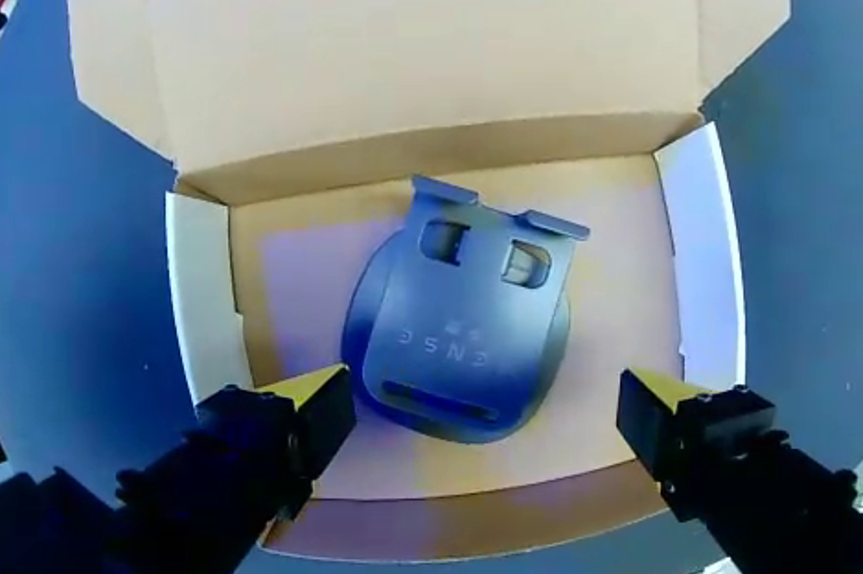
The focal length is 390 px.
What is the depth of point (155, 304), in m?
0.133
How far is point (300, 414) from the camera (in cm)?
7.4
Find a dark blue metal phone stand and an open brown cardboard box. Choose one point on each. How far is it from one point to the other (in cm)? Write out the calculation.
Dark blue metal phone stand: pixel (455, 335), depth: about 12.2 cm
Open brown cardboard box: pixel (696, 234), depth: about 13.1 cm
Offset in the image plane: about 9.5 cm
Depth offset = 13.1 - 12.2 = 0.9 cm
Straight-line distance = sqrt(offset in the image plane^2 + depth offset^2) = sqrt(9.5^2 + 0.9^2) = 9.5 cm
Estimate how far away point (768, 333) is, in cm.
15.2
